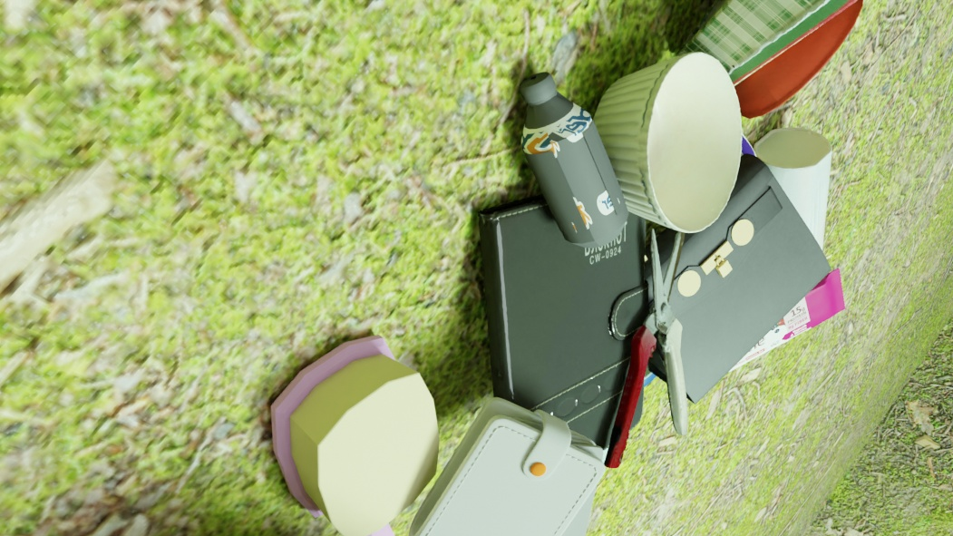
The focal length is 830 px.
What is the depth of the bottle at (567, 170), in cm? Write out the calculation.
Edges: (533, 74), (603, 245)
True size ≈ 11.3 cm
Apparent size = √((603 - 533)² + (245 - 74)²) = 185 px
Depth = focal length × true size / apparent size = 830 × 11.3 / 185 = 50.7 cm
